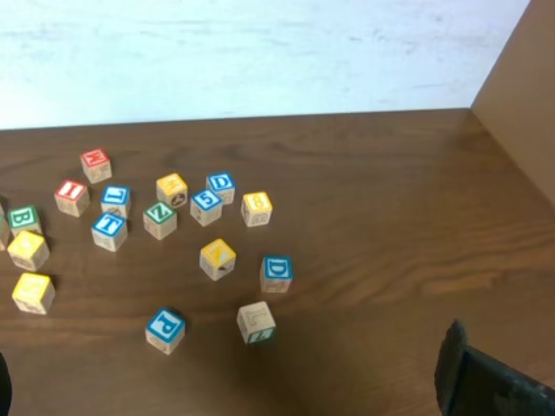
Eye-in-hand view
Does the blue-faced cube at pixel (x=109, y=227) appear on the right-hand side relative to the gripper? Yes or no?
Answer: no
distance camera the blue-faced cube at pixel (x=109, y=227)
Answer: roughly 49.2 centimeters
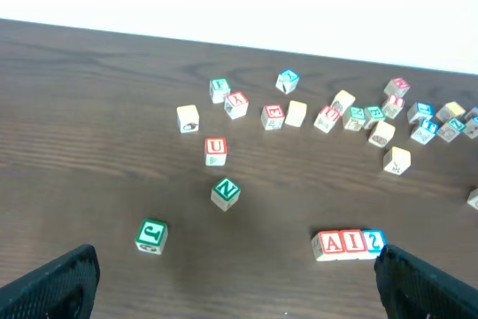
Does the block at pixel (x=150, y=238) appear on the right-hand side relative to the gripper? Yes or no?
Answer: no
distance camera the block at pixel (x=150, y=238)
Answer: roughly 34.0 centimeters
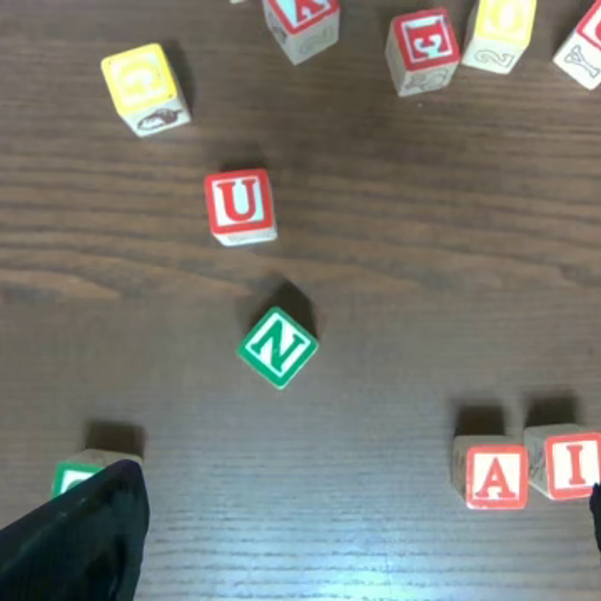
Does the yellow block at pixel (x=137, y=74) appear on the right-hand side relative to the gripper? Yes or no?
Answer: no
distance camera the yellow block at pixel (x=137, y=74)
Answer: roughly 26.2 centimeters
